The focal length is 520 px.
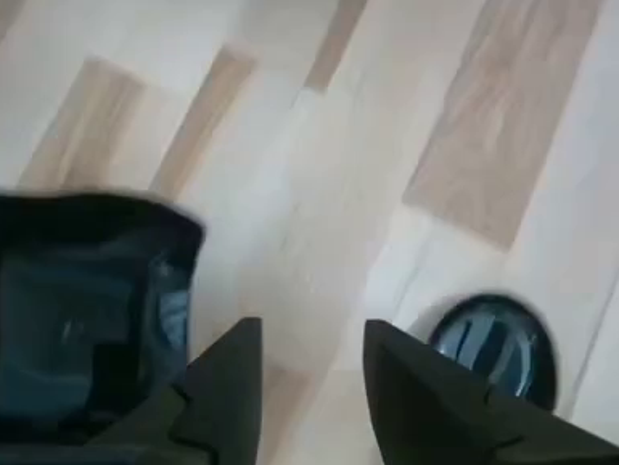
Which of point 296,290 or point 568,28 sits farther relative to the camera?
point 568,28

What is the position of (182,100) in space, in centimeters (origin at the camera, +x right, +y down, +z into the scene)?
(-4.8, -5.0, 19.6)

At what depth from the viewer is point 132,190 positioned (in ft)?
0.613

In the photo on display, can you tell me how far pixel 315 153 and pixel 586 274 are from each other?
0.114 meters

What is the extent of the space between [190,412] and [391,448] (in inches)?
1.63

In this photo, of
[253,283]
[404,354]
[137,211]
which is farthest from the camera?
[253,283]

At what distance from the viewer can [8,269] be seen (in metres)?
0.171

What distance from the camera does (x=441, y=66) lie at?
21.5cm

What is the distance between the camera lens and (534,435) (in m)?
0.063

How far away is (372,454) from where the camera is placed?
18.5 centimetres

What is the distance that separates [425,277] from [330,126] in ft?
0.222

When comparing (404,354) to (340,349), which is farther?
(340,349)

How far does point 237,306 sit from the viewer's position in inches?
7.33

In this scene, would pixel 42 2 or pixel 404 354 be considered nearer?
pixel 404 354

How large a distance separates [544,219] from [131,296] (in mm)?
159

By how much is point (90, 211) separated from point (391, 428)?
0.113 metres

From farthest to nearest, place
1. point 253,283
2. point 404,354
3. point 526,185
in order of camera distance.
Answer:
point 526,185, point 253,283, point 404,354

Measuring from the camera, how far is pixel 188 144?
19.3 cm

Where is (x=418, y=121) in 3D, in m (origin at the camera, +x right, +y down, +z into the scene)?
(0.042, -0.043, 0.209)

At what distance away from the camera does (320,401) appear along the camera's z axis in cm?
18.5

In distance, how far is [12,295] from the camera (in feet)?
0.565

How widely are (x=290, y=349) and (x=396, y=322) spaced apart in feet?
0.133

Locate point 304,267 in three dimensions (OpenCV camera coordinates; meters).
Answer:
(-0.002, 0.013, 0.192)
